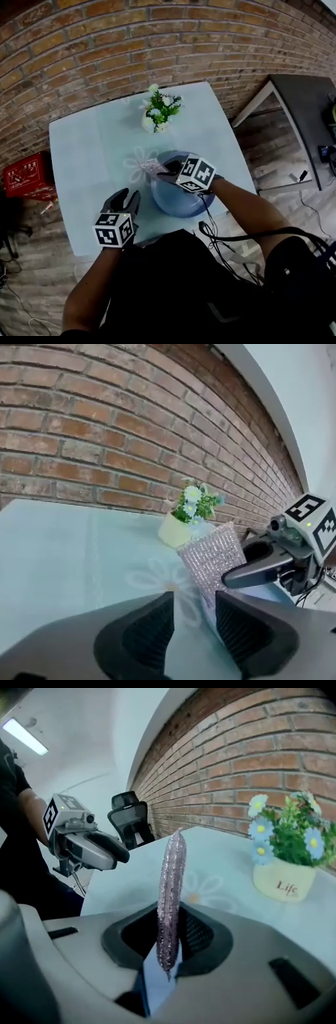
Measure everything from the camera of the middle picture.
[request] How far is the scrubber @ (x=210, y=558) from the spot at pixel (x=82, y=544)?
a) 13.6 centimeters
b) 7.5 centimeters
c) 4.2 centimeters
d) 24.6 centimeters
[reply] d
[request] How much further from the camera does the spot at pixel (x=275, y=597) appear to be than the scrubber @ (x=210, y=558)?
a) 10.6 centimeters
b) 5.6 centimeters
[reply] b
[request] how far apart the spot at pixel (x=142, y=564) and the spot at pixel (x=120, y=563)
a) 4.2 centimeters
b) 7.1 centimeters
c) 2.5 centimeters
d) 1.5 centimeters
[reply] a
[request] Do you think the spot at pixel (x=82, y=544) or the spot at pixel (x=143, y=585) is closer to the camera?
a) the spot at pixel (x=143, y=585)
b) the spot at pixel (x=82, y=544)
[reply] a
